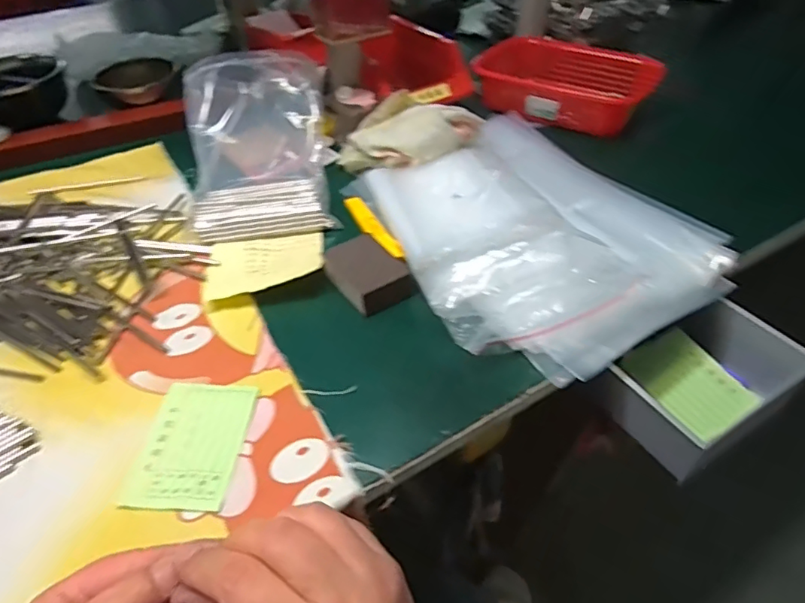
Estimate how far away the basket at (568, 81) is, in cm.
68.5
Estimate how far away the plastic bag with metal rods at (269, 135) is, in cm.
56.2
